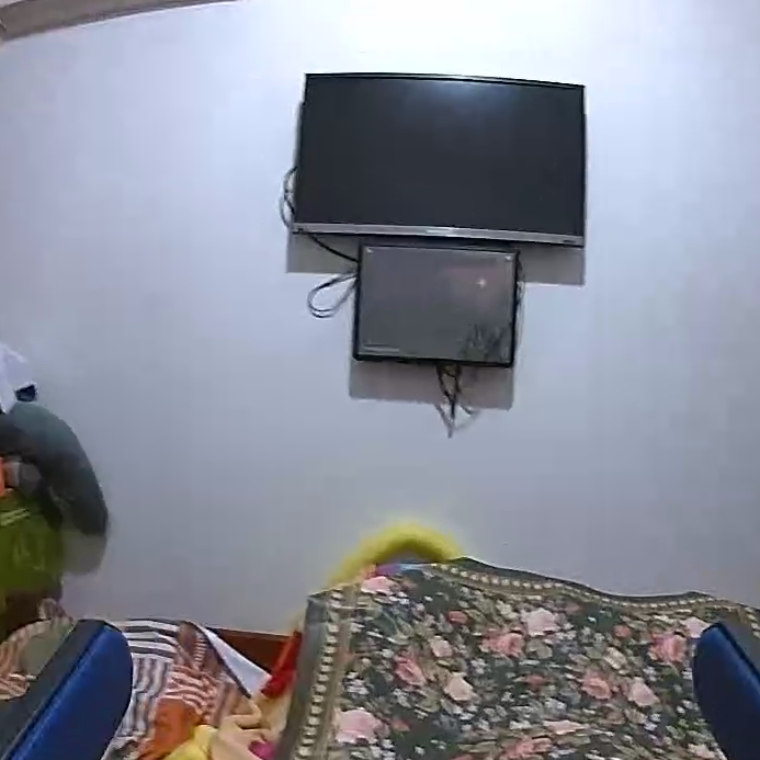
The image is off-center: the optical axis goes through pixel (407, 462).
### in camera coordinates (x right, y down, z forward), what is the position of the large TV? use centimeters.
6.8, -67.5, 154.9

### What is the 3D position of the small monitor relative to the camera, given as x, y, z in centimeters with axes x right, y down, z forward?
5.3, -30.4, 157.4

